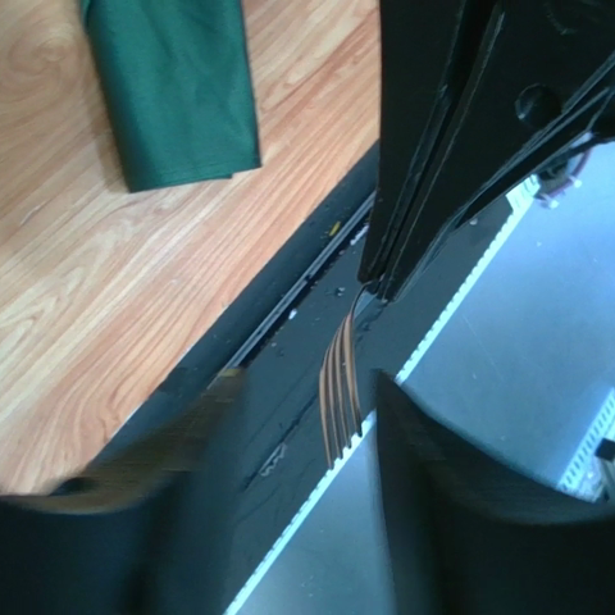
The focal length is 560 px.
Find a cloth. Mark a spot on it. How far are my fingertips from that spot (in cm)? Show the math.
Where the fingertips would meet: at (308, 381), depth ≈ 14.9 cm
Cloth: at (168, 44), depth ≈ 27.7 cm
Ahead = object depth − fingertip depth = 27.7 − 14.9 = 12.8 cm
Right of the fingertips ≈ -7.1 cm
Down from the fingertips ≈ -15.4 cm
Straight-line distance = √(ahead² + right² + down²) = √(12.8² + (-7.1)² + (-15.4)²) = 21.2 cm
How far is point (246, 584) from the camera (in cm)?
39.5
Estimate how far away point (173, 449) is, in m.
0.090
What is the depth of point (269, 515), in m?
0.397
